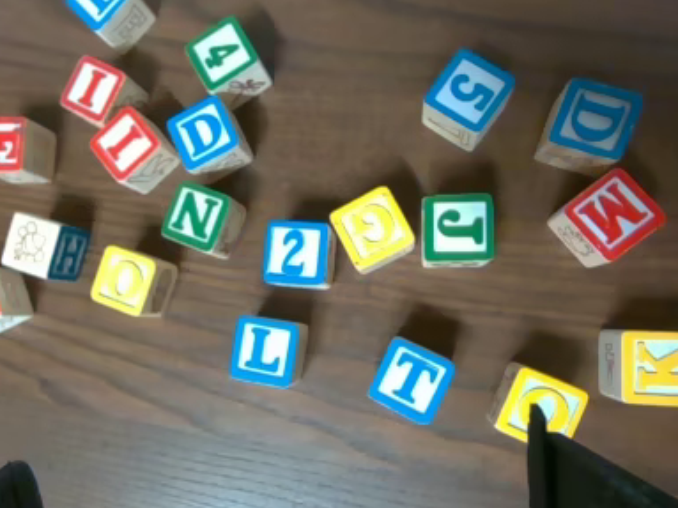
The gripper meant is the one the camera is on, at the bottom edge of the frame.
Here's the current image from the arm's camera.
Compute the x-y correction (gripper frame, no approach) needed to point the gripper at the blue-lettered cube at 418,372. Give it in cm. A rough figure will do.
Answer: Move the gripper 7cm to the right and 7cm down.
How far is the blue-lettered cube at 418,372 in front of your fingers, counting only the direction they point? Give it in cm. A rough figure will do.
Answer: That'd be 15cm.
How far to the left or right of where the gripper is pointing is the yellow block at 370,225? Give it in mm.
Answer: Best guess: 46mm to the right.
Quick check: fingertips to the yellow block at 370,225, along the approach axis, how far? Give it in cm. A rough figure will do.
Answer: 18cm ahead.
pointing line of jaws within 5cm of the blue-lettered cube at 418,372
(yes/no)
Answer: No.
